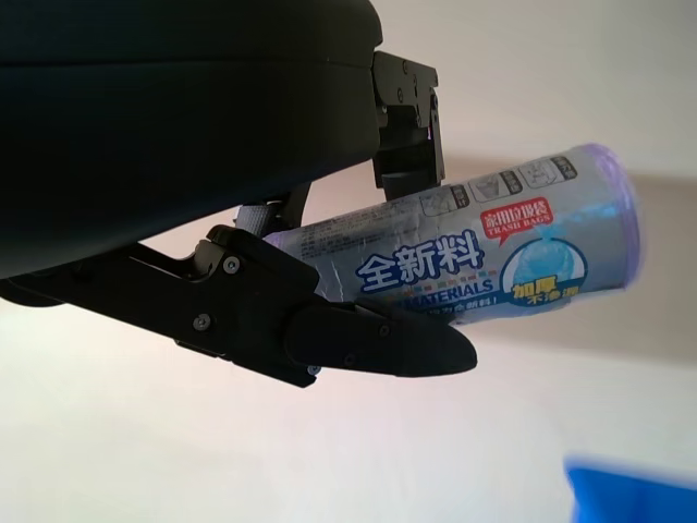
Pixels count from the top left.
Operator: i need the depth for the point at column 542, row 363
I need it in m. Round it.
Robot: Approximately 0.39 meters.
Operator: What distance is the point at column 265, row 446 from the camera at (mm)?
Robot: Approximately 416 millimeters.
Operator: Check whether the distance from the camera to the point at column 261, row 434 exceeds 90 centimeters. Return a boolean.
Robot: False
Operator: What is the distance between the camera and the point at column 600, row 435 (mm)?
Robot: Approximately 390 millimeters.
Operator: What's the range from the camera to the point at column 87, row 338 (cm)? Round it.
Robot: Approximately 43 centimeters.
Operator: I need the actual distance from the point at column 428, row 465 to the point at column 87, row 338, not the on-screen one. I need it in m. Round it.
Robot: Approximately 0.36 meters.
